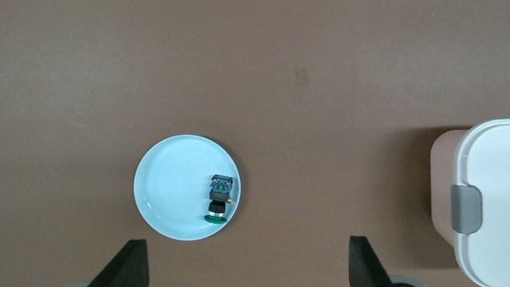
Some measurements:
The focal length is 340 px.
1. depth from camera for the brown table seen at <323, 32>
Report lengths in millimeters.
606 millimeters
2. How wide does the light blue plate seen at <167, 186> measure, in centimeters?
18.5 centimeters
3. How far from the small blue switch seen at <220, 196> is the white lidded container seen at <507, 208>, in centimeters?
42.6 centimeters
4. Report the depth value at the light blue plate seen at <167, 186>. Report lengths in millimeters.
604 millimeters
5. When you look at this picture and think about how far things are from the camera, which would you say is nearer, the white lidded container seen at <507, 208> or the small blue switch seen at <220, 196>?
The white lidded container
